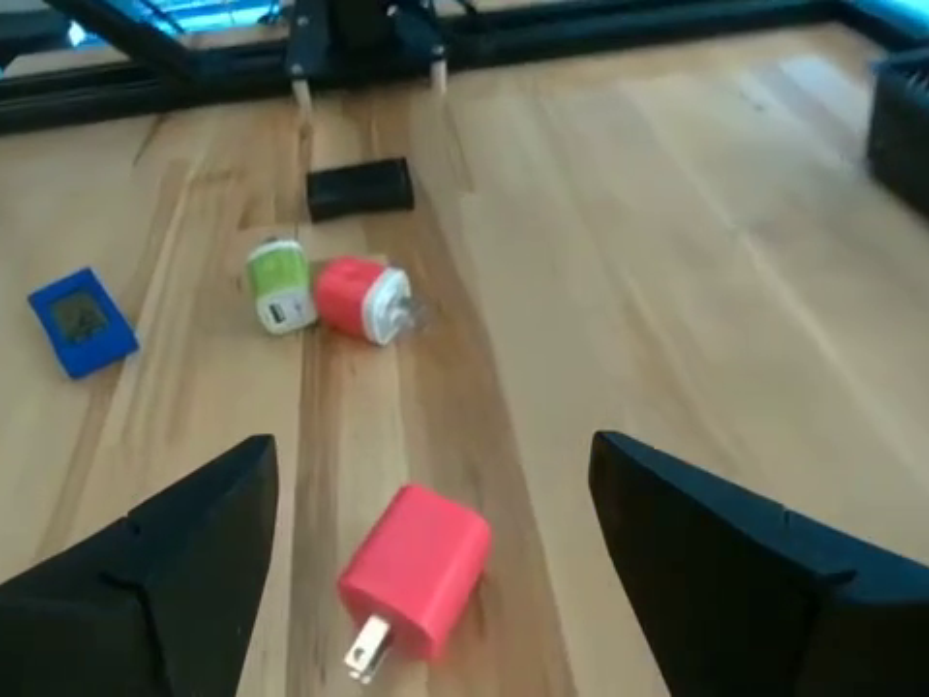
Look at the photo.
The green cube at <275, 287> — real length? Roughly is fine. 4 cm
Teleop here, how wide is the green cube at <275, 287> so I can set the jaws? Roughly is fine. 3 cm
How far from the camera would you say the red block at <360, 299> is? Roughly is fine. 27 cm
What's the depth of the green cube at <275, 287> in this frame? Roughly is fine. 28 cm
